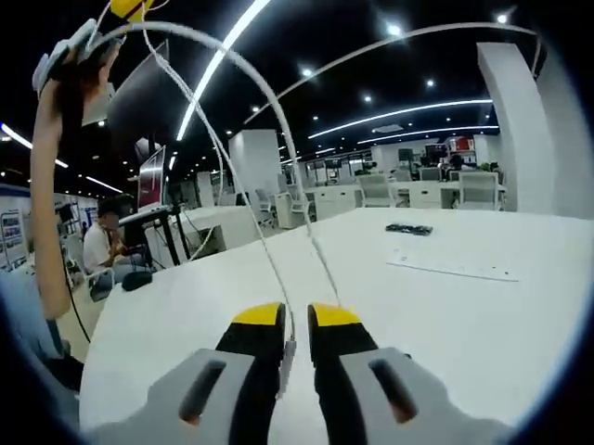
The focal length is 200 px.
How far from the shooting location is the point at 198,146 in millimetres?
4888

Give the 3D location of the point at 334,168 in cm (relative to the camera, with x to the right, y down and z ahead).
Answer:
(104.7, -141.2, 508.6)

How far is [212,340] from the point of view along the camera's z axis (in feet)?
0.685

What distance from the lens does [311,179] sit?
524.5cm

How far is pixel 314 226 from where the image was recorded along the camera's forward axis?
76.8cm

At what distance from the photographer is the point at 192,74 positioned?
198.3cm

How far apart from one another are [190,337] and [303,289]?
204 millimetres

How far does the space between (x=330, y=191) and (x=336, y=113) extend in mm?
2735

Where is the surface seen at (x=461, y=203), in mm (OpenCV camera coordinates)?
(1546, -157, 1326)

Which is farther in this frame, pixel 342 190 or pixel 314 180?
pixel 314 180

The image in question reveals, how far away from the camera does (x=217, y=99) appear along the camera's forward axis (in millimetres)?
3046

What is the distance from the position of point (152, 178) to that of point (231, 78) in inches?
113.15

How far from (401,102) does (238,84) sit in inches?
139.24

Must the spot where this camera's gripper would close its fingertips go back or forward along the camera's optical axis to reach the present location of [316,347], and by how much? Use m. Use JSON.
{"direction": "back", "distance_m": 0.056}

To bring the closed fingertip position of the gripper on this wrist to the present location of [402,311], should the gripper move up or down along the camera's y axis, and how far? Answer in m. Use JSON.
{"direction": "down", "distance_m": 0.067}

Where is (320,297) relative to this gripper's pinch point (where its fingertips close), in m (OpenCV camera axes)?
(0.028, 0.067, 0.164)

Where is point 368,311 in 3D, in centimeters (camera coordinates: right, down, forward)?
(10.0, 12.4, 23.3)

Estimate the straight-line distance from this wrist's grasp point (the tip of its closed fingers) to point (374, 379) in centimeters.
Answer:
8.4

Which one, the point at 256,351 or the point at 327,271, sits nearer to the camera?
the point at 256,351

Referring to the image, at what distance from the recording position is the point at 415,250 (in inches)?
15.10

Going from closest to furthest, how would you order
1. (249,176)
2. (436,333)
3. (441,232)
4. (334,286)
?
(436,333), (334,286), (441,232), (249,176)

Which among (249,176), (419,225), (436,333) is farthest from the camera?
(249,176)

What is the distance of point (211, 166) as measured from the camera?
5.132 metres

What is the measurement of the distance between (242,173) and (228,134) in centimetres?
137.4

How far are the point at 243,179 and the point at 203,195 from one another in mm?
1448

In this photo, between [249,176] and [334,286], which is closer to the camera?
[334,286]

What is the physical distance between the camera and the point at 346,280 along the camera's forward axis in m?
0.329
